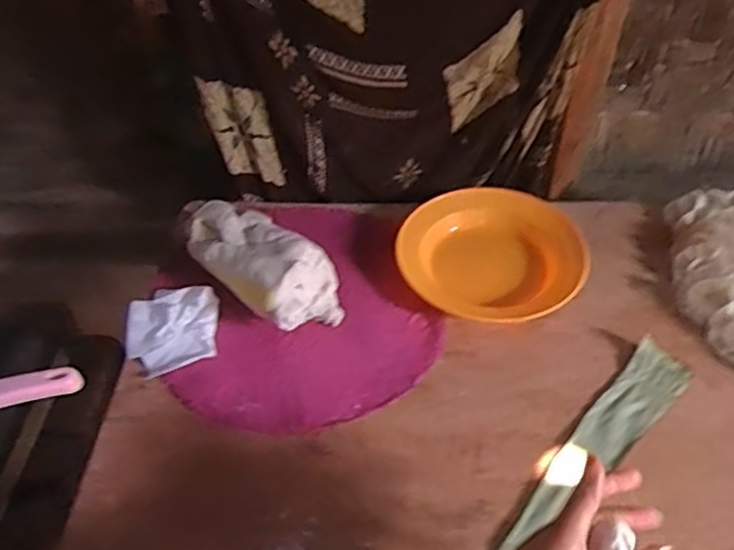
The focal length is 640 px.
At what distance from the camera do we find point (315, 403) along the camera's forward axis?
680mm

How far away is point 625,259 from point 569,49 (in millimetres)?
264

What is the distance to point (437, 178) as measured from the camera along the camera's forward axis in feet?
2.963

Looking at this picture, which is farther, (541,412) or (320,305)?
(320,305)

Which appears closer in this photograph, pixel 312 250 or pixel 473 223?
pixel 312 250

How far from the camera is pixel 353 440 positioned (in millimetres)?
655

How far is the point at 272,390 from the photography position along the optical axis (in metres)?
0.689

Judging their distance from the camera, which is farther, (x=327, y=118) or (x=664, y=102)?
(x=664, y=102)

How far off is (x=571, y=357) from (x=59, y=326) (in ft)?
2.158

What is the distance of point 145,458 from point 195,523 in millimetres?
87

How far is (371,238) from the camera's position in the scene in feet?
2.793

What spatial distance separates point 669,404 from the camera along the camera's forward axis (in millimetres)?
683

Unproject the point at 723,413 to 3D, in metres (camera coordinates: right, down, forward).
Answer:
(0.360, 0.140, 0.675)

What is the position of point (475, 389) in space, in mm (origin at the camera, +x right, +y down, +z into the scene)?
(115, 123, 698)

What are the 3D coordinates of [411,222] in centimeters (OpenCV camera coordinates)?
(5.7, -6.8, 84.0)

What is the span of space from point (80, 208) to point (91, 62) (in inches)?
11.49

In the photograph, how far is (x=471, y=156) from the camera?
0.880 m

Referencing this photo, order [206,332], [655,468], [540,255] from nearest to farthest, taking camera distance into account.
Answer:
[655,468] → [206,332] → [540,255]

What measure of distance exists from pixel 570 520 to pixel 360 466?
24.9 cm

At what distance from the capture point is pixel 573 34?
2.471ft

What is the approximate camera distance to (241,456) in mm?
641

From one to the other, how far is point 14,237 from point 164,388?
1.983 feet

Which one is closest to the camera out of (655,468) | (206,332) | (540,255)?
(655,468)
